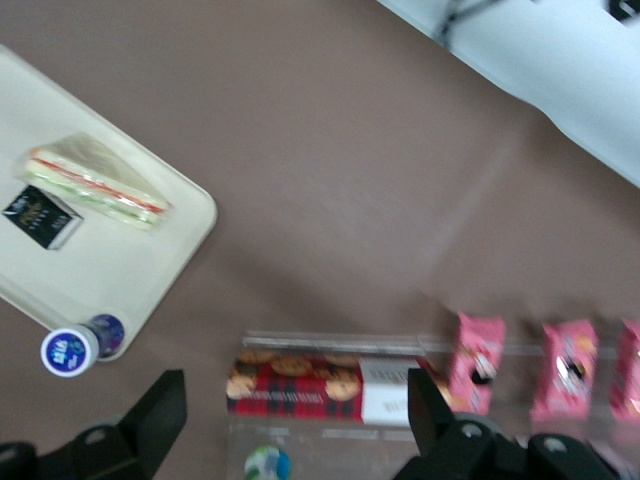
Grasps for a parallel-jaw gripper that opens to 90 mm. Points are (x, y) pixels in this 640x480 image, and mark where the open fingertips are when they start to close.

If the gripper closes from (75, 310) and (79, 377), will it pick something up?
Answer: Yes

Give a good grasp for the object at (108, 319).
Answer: [[68, 316], [97, 373]]

